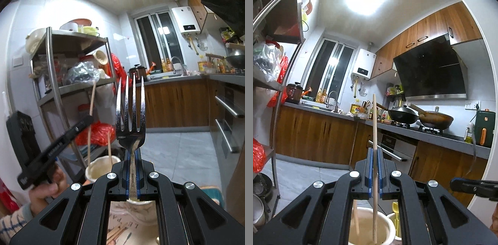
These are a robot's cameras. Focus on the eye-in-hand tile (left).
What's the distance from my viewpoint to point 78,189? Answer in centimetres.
Point 78,189 sits about 6.4 cm away.

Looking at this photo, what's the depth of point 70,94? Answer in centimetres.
The depth is 95.5 cm.

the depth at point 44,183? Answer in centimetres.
Roughly 14.2 cm.

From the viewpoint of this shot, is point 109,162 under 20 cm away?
no

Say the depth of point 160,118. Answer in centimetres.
Somewhere near 160.1 cm.

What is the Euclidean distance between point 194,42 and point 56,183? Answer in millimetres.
Roughly 2224 mm in a straight line.

